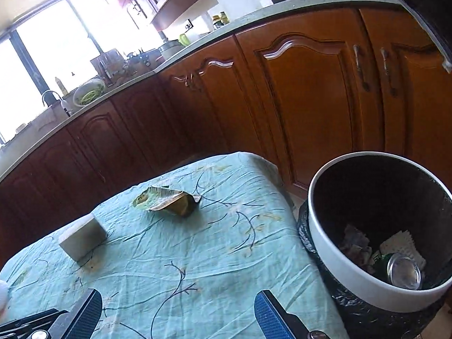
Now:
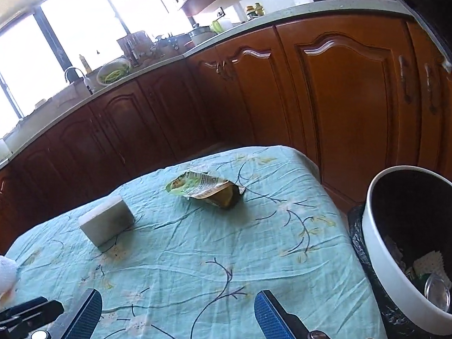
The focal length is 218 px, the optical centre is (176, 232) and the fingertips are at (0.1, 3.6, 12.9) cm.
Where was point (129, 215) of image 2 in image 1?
[102, 231]
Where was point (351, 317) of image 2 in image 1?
[294, 302]
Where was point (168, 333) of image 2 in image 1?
[133, 328]
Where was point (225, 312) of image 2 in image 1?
[179, 306]
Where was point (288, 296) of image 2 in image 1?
[234, 288]
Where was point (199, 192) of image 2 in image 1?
[157, 204]
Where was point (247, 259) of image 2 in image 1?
[198, 259]
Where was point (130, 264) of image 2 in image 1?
[103, 274]
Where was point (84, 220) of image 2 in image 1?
[62, 238]
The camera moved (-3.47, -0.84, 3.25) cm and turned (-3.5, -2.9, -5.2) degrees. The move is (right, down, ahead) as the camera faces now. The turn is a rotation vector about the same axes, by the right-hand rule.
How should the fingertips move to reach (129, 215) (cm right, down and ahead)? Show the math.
Same point in image 1: (102, 231)
Lens distortion: too large to triangulate
Depth by eye ≈ 32.2 cm
Right of the camera ≈ -7.1 cm
Down from the camera ≈ -2.6 cm
From the fingertips = (right, down, depth) − fingertips = (-7.1, -2.6, 32.2) − (0.1, 3.6, 12.9) = (-7.2, -6.2, 19.3) cm
If I closed now, would that point be between the fingertips? no
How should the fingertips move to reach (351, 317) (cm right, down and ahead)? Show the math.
Same point in image 1: (294, 302)
Lens distortion: too large to triangulate
Depth by eye ≈ 11.3 cm
Right of the camera ≈ 13.1 cm
Down from the camera ≈ 6.4 cm
From the fingertips = (right, down, depth) − fingertips = (13.1, 6.4, 11.3) − (0.1, 3.6, 12.9) = (13.0, 2.8, -1.6) cm
If I closed now, would that point be between the fingertips? no
